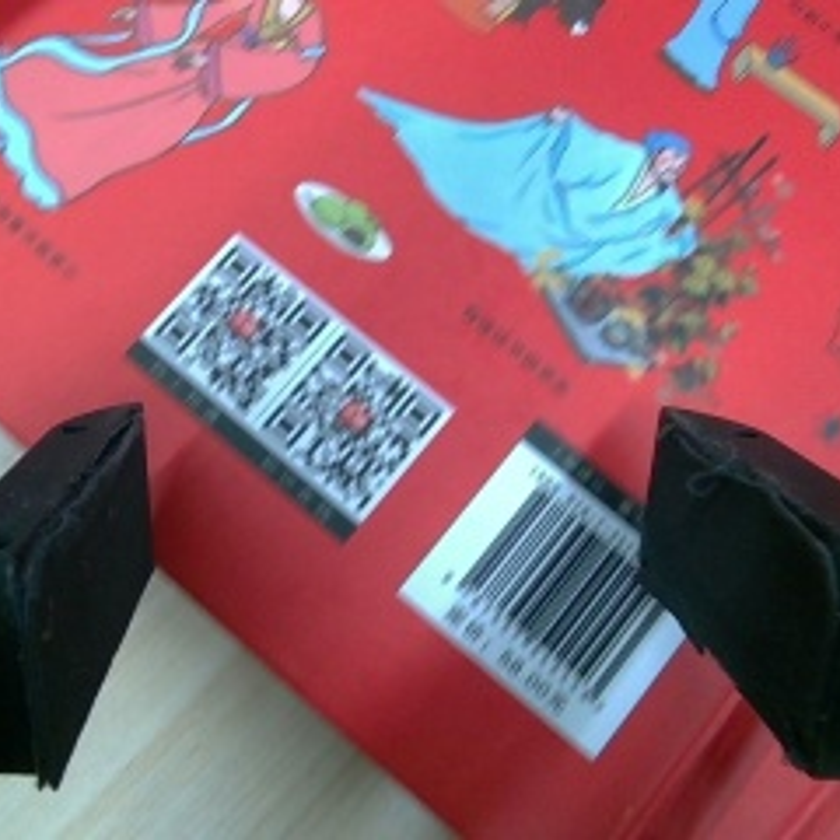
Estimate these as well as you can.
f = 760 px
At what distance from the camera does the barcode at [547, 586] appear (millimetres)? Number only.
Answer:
103
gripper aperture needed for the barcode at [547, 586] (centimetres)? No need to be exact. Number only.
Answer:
3
